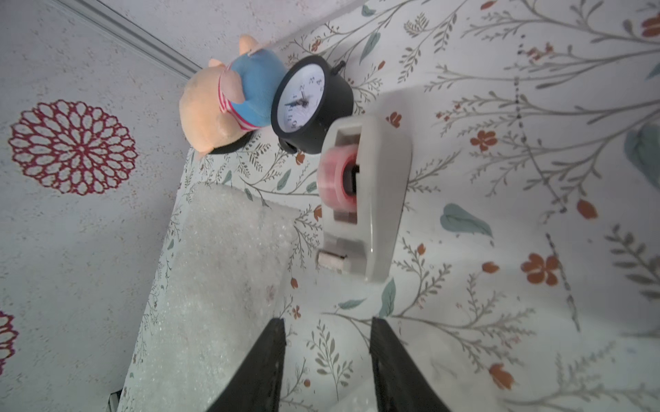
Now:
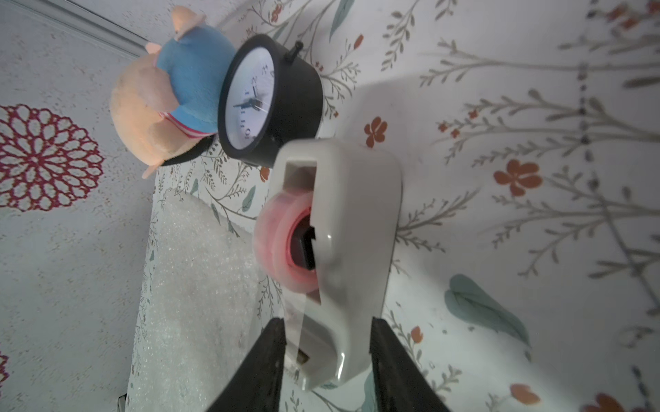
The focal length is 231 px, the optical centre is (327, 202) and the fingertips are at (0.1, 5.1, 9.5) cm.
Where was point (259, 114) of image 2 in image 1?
[305, 110]
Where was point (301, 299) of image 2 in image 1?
[339, 227]
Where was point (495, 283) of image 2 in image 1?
[472, 204]
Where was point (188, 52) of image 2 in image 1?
[256, 64]
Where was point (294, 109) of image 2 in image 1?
[335, 105]
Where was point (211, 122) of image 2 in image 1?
[264, 116]
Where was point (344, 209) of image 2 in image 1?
[378, 154]
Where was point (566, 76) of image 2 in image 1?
[508, 83]
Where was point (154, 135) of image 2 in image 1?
[221, 121]
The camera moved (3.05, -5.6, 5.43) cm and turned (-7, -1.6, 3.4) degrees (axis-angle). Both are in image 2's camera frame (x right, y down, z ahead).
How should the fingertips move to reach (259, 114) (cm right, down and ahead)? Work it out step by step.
Same point in image 1: (305, 110)
Lens distortion: small
Without the rotation = (305, 110) rotated by (7, 1.6, -3.4) degrees = (304, 77)
Parallax in x = 304 - 259 = 45 px
Pixels from centre = 304 - 327 = -23 px
Depth = (focal length * move right - pixels from centre * move ahead) / parallax = (231 * 3.05 - (-23) * 5.43) / 45 = (704.55 - (-124.89)) / 45 = 829.44 / 45 = 18.4 cm
Right of the camera: about -5.4 cm
Down from the camera: about -6.5 cm
From the fingertips = (right, down, depth) - fingertips = (-5.4, -6.5, 18.4) - (0.1, 5.1, 9.5) = (-5.5, -11.6, 8.9) cm
Between the fingers? no
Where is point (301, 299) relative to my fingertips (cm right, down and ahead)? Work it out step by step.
Same point in image 1: (339, 227)
Lens distortion: small
Without the rotation = (339, 227) rotated by (7, 1.6, -3.4) degrees = (346, 198)
Parallax in y = 198 - 299 = -101 px
Pixels from centre = 198 - 202 = -4 px
Depth = (focal length * move down - pixels from centre * move ahead) / parallax = (231 * (-5.6) - (-4) * 5.43) / (-101) = (-1293.6 - (-21.72)) / (-101) = -1271.88 / (-101) = 12.6 cm
Right of the camera: about -1.4 cm
Down from the camera: about 5.0 cm
From the fingertips = (right, down, depth) - fingertips = (-1.4, 5.0, 12.6) - (0.1, 5.1, 9.5) = (-1.5, -0.1, 3.1) cm
Between the fingers? no
